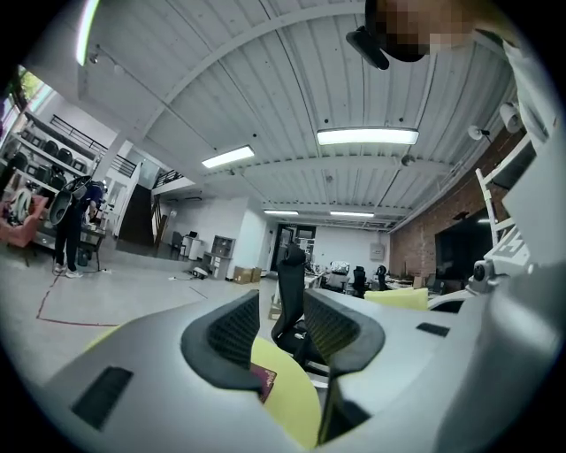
range offset pixel <237, 249> behind pixel <217, 136>: 1.91 m
range offset pixel <273, 219> behind pixel <263, 122>: 4.06 m
range offset pixel <340, 242> behind pixel <247, 145>: 3.02 m
depth at pixel <312, 213>: 4.62 m
